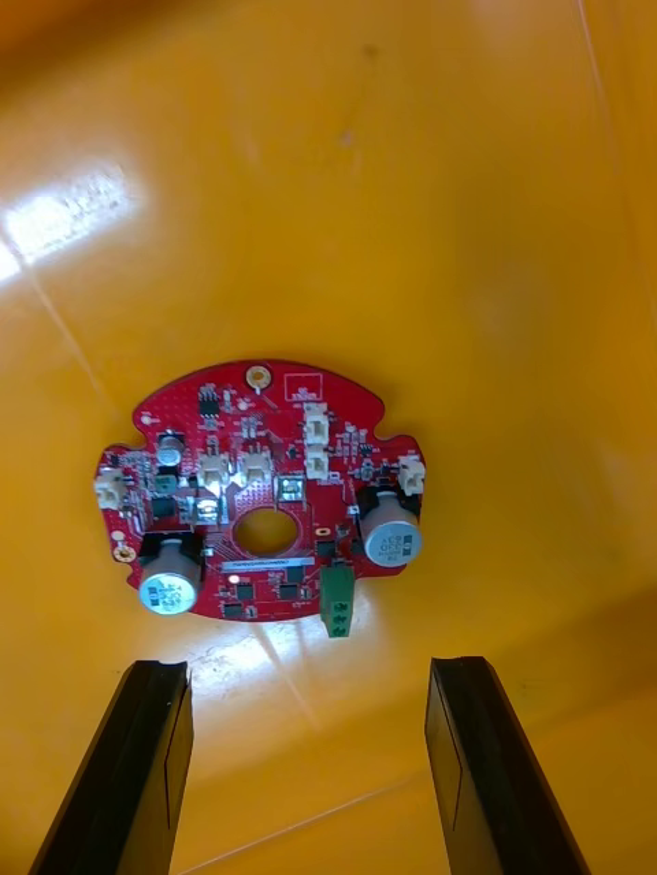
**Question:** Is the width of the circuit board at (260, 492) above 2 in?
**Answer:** Yes

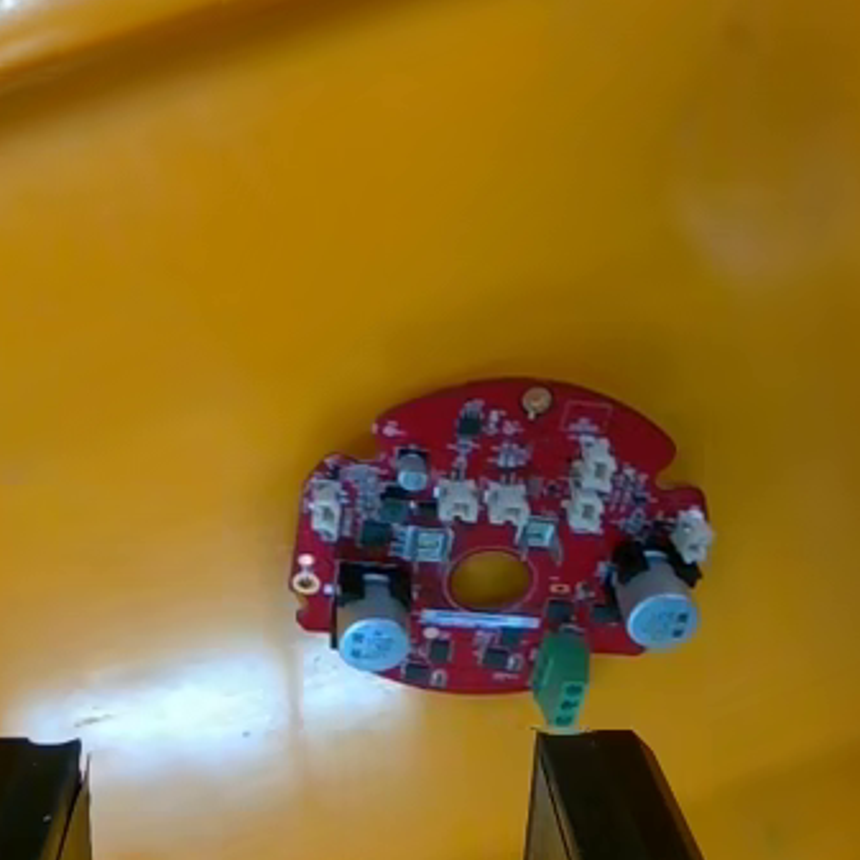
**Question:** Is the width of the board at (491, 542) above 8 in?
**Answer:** No

